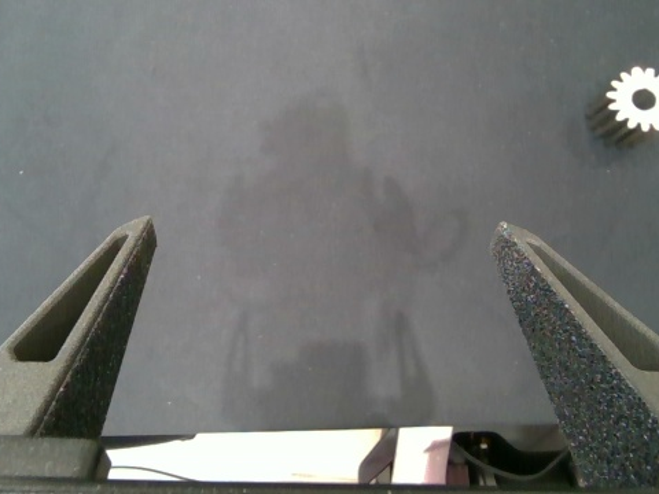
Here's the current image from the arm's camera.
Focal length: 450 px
The real-world distance between the spot at column 353, row 26 and the spot at column 188, row 314 is approximately 24 centimetres.
The spot at column 188, row 314 has a depth from the camera of 29 centimetres.
The z-distance from the camera to the spot at column 146, row 188 is 31 centimetres.
The camera is separated from the spot at column 418, row 92 by 32 centimetres.
The distance from the camera to the spot at column 378, row 117 is 31 centimetres.
The distance separating the spot at column 378, row 117 and the spot at column 402, row 173 is roughly 4 centimetres.
